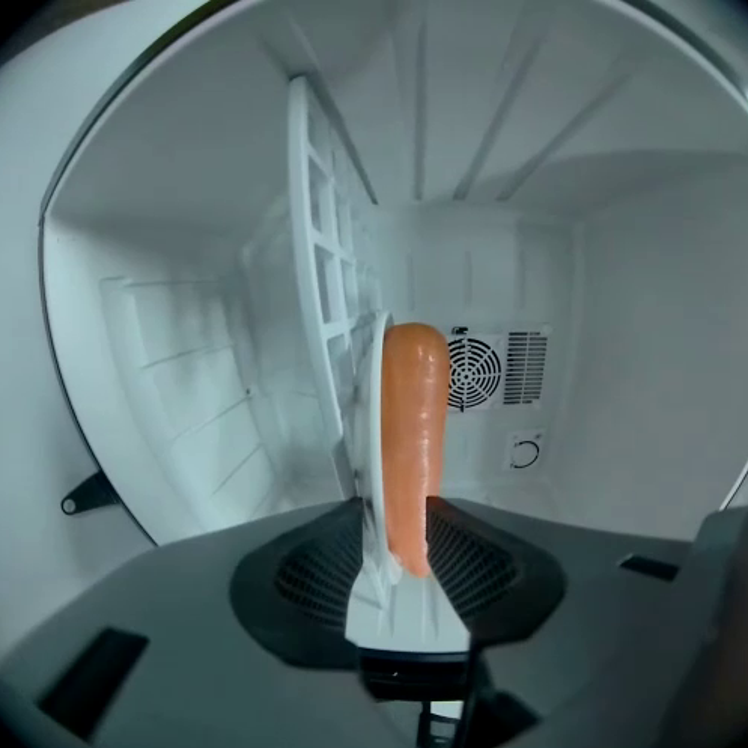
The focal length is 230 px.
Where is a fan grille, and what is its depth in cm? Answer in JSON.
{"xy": [476, 364], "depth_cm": 24.4}
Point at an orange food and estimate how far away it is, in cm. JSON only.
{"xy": [416, 367], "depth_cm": 11.7}
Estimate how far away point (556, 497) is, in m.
0.248
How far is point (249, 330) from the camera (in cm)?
23.1
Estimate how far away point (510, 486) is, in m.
0.290
